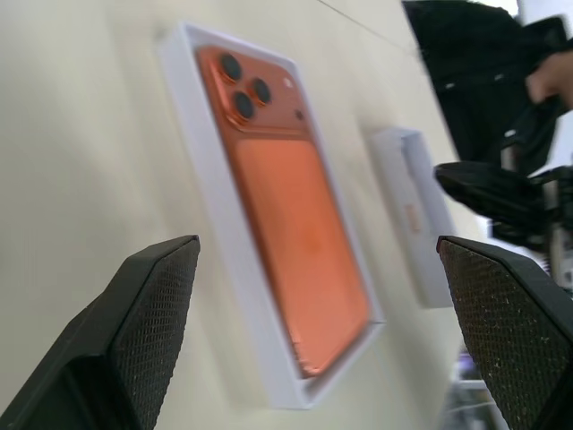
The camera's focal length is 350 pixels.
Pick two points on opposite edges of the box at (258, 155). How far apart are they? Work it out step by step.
Actual span ~ 18.2 cm
Opposite edges: (218, 33), (334, 382)
Apparent span = sqrt((334 - 218)**2 + (382 - 33)**2) = 368 px
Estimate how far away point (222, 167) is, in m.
0.160
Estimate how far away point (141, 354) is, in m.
0.065
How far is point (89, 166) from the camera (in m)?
0.132
